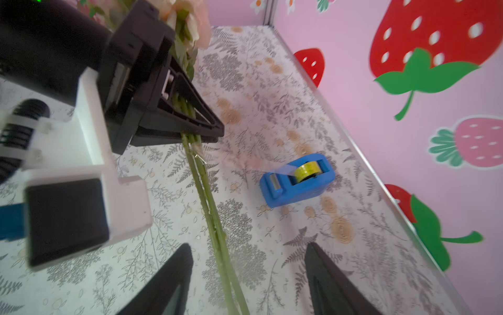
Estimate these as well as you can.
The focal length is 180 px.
> Lateral offset direction of the blue dispenser near (296, 179) relative to the TCP: left or right?
A) left B) right
B
> Tell me how much farther the gripper must advance to line up with the blue dispenser near (296, 179).
A) 18 centimeters B) 10 centimeters
A
